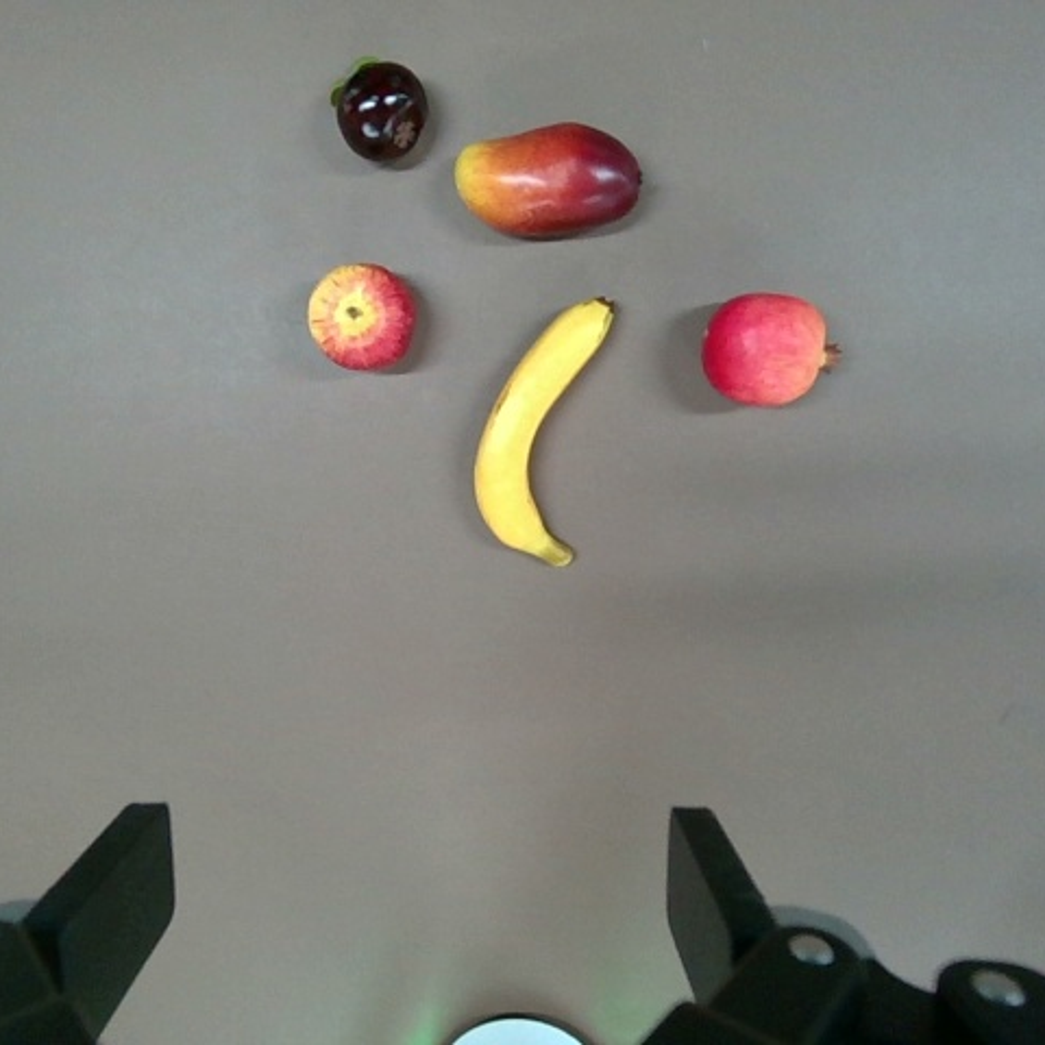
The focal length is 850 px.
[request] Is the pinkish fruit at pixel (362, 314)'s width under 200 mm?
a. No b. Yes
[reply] b. Yes
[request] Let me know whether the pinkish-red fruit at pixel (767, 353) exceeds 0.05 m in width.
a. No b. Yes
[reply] b. Yes
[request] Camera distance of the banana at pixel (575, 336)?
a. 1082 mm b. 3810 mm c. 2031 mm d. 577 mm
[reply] d. 577 mm
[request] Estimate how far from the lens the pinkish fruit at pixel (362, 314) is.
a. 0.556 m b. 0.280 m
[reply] a. 0.556 m
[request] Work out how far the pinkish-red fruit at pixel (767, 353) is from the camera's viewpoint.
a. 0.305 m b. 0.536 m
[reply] b. 0.536 m
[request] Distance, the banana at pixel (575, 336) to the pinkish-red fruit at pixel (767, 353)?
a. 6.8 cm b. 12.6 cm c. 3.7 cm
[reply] b. 12.6 cm
